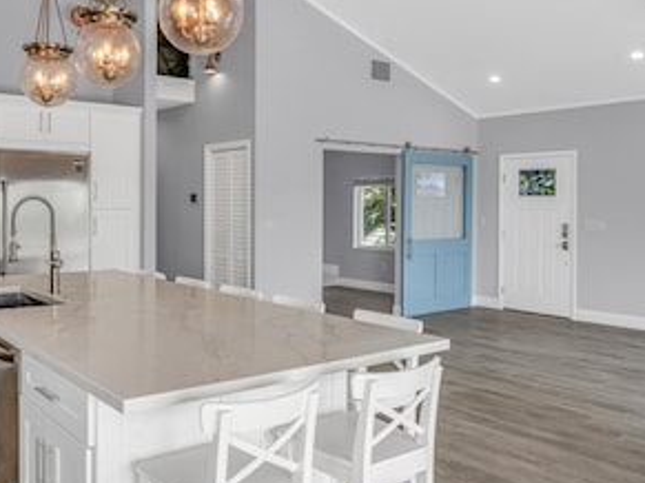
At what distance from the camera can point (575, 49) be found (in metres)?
7.26

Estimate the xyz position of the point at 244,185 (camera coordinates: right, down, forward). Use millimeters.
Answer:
(-832, -597, 7110)

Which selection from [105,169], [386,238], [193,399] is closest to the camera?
[193,399]

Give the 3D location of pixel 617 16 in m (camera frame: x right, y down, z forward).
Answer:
(2.62, -2.04, 6.47)

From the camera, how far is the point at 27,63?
366 cm

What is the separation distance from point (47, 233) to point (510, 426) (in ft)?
12.5

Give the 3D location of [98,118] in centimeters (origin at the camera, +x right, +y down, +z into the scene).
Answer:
(-204, -112, 597)

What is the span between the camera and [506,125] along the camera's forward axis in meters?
9.25

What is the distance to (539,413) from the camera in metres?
4.92

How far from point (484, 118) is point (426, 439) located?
7.69 metres

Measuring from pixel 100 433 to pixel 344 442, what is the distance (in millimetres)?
792

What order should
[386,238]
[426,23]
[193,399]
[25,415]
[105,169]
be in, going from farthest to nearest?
1. [386,238]
2. [426,23]
3. [105,169]
4. [25,415]
5. [193,399]

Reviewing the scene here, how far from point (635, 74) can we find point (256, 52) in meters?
3.96

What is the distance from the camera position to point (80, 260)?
5.79 meters

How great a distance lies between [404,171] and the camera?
28.0ft

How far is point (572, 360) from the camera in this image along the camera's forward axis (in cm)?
658

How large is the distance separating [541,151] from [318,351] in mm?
7144

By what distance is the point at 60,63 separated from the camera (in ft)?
12.0

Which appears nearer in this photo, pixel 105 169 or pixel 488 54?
pixel 105 169

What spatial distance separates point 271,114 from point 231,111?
1.69ft

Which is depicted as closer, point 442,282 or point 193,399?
point 193,399

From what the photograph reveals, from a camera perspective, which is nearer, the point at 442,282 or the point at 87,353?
the point at 87,353

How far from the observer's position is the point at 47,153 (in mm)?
5508
